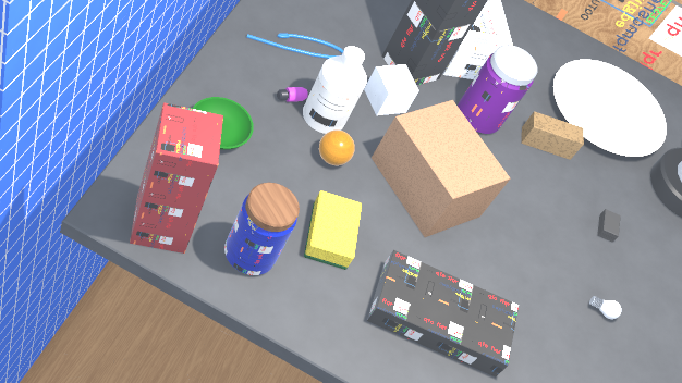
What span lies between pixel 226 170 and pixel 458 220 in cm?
32.8

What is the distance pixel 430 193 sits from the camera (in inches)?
50.69

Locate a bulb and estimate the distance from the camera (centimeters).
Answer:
(607, 307), 133.5 centimeters

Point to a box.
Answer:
(445, 313)

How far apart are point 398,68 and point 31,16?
0.609 meters

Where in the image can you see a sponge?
(333, 230)

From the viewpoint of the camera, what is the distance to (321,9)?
1.525m

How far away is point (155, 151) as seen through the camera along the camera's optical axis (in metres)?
1.035

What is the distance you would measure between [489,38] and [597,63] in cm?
23.3

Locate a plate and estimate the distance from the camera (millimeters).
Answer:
(610, 108), 1606 millimeters

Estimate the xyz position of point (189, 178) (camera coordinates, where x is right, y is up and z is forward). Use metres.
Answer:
(-0.169, 0.014, 1.062)

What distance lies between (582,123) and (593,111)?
42mm

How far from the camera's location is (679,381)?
1.328m

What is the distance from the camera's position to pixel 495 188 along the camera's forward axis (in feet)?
4.296

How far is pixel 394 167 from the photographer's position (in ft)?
4.388

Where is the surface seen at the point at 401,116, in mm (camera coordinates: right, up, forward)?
(82, 101, 1307)

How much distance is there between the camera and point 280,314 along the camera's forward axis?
1.183 meters

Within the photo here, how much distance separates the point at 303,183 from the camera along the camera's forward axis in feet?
4.305
